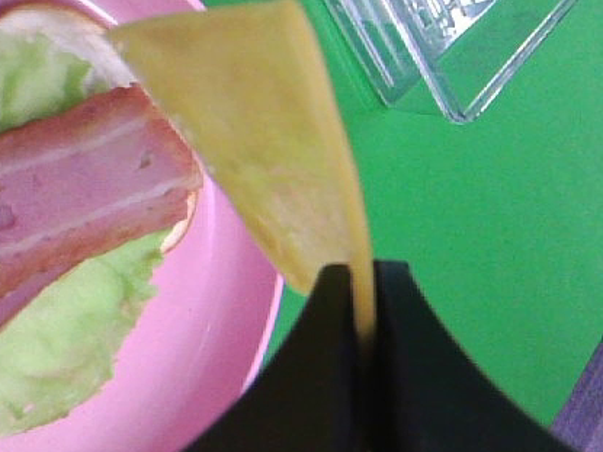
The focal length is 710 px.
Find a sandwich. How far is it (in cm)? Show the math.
Location: (47, 182)
Endpoints: (49, 3), (49, 422)
Size in the image = 422 - 3 = 419 px
Physical size: about 12.7 cm
Depth = focal length * physical size / size in the image = 710 * 12.7 / 419 = 21.5 cm
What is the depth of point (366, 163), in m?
0.338
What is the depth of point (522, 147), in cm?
41.8
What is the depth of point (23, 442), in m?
0.227
